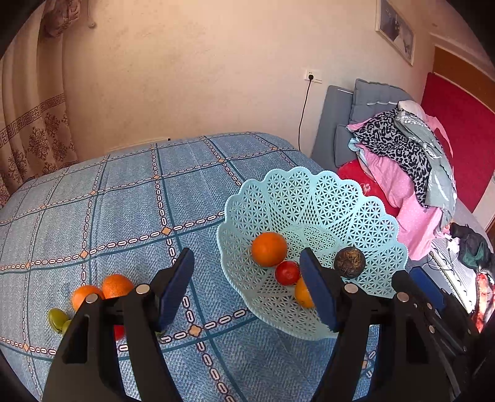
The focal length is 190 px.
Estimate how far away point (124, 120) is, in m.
0.82
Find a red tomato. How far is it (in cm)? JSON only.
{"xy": [287, 274], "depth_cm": 18.2}
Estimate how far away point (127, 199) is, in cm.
26.6
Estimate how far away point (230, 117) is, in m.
1.09
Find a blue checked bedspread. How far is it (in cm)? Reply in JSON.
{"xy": [124, 211], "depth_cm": 24.7}
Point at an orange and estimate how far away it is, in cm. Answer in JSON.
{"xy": [269, 249], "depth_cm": 18.9}
